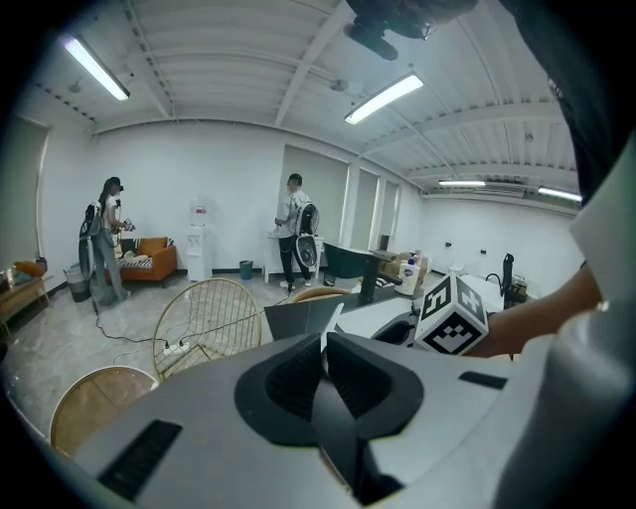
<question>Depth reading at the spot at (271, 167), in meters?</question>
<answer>2.34</answer>
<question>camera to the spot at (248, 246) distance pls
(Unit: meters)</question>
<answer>2.51</answer>
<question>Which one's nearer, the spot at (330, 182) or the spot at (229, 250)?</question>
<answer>spot at (229, 250)</answer>
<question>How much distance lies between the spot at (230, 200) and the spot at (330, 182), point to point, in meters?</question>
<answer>1.99</answer>
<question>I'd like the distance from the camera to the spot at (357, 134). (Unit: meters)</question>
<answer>2.34</answer>
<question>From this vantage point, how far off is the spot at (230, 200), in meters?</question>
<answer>2.19</answer>
